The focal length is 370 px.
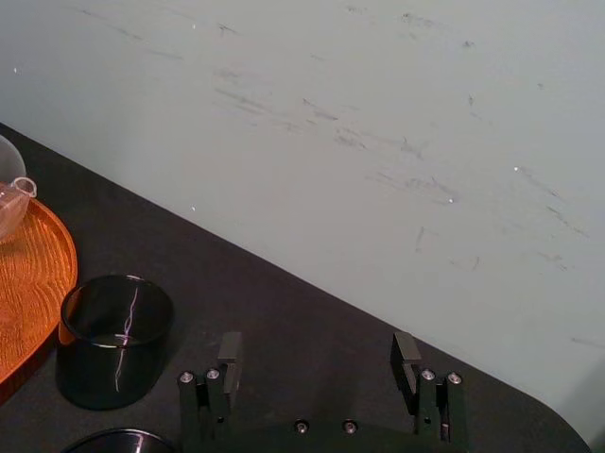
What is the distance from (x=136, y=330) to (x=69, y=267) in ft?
0.321

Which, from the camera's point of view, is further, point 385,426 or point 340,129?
point 340,129

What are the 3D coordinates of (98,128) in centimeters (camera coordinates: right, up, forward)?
(-26.3, 13.2, 47.2)

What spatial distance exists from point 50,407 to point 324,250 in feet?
0.941

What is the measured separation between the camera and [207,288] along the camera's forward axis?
14.57 inches

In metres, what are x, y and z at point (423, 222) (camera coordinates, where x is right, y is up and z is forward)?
(0.126, 0.011, 0.392)

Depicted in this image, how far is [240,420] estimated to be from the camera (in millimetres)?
261

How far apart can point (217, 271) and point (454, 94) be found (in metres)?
0.294

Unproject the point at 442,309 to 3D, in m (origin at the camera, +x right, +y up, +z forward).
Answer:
(0.156, -0.087, 0.418)

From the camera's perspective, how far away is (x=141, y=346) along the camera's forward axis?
22.0 centimetres

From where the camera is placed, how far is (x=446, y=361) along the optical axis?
16.03 inches

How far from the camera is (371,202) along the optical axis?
15.75 inches

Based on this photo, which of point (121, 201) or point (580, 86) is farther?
point (121, 201)

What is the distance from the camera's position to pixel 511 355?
0.414 meters

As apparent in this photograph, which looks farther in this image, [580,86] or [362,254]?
[362,254]

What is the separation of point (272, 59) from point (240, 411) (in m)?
0.327

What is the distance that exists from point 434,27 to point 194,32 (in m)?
0.244

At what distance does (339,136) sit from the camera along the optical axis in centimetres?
38.6

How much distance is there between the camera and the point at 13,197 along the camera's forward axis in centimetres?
26.2

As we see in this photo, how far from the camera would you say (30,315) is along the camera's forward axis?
26.9 cm

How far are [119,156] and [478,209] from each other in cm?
43.1

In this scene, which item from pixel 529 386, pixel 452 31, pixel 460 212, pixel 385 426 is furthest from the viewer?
pixel 529 386

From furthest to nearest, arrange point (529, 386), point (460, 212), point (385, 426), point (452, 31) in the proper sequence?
point (529, 386) > point (460, 212) > point (452, 31) > point (385, 426)
